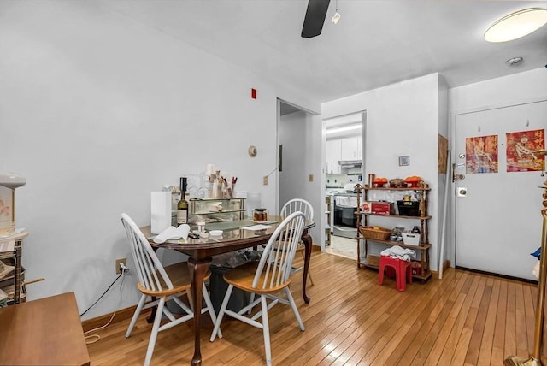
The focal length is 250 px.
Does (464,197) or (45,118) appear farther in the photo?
(464,197)

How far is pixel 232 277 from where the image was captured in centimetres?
173

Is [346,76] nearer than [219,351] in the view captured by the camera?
No

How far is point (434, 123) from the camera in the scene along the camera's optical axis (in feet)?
9.84

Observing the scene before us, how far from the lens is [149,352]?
1.40 metres

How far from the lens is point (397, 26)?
2105mm

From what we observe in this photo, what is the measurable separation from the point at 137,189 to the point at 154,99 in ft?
2.62

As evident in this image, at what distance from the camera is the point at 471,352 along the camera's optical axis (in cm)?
164

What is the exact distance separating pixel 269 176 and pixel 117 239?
1822mm

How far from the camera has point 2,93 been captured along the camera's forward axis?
5.07 feet

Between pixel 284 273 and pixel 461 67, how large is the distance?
119 inches

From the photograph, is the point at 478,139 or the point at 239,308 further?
the point at 478,139

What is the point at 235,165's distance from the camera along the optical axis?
286 cm

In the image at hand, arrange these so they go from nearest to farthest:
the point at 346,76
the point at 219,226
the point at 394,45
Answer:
the point at 219,226, the point at 394,45, the point at 346,76

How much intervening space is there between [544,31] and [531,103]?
1036 millimetres

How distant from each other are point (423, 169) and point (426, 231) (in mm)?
755

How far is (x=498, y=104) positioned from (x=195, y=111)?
3620mm

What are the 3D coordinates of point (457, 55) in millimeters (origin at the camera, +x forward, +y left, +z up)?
(2576, -1904, 1321)

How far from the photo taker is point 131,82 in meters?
2.06

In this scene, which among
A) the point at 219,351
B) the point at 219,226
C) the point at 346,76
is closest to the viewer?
the point at 219,351

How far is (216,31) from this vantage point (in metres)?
2.23

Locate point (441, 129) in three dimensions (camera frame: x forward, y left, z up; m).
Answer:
(3.13, -2.11, 0.67)

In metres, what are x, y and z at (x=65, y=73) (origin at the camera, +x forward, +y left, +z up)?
(1.76, 1.47, 0.77)
